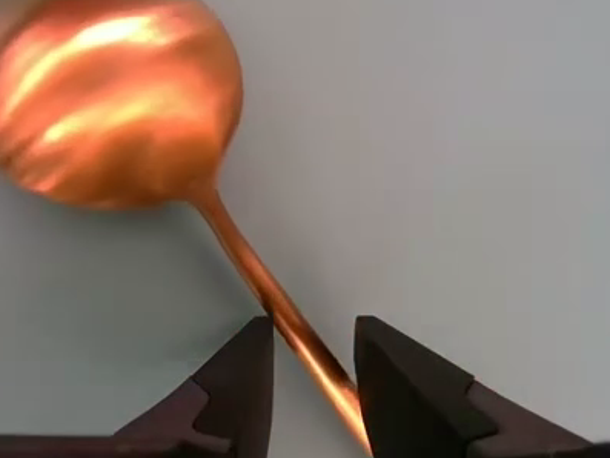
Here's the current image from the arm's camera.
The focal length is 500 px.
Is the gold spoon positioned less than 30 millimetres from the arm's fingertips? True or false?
false
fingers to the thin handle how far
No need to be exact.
I'd put it at 7 millimetres.
